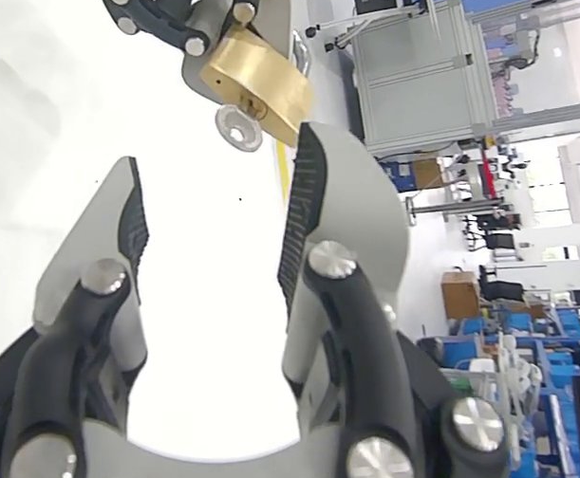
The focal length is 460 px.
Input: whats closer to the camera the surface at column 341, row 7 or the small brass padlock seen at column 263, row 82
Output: The small brass padlock seen at column 263, row 82.
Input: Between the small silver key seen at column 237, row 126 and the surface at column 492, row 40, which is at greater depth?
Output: The surface at column 492, row 40.
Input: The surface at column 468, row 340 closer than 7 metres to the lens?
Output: Yes.
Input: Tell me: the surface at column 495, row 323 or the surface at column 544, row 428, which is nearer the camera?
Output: The surface at column 544, row 428.
